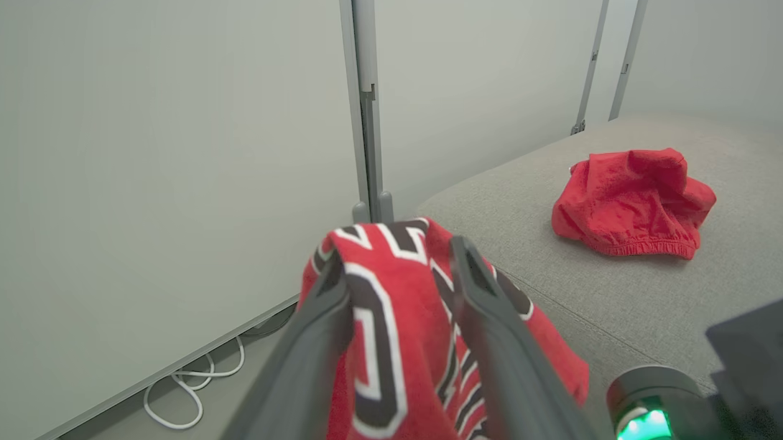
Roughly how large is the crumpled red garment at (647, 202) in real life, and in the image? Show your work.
Actual size ≈ 18.6 cm
Endpoints: (560, 197), (712, 206)
Apparent size = sqrt((712 - 560)^2 + (206 - 197)^2) = 152 px
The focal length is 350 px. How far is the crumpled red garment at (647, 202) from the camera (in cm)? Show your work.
Depth = focal length * actual size / apparent size = 350 * 18.6 / 152 = 42.8 cm
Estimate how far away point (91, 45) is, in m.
0.417
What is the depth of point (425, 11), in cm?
74.7
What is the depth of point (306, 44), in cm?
60.8
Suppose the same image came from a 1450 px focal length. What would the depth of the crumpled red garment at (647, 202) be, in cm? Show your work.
Depth = focal length * actual size / apparent size = 1450 * 18.6 / 152 = 177.4 cm
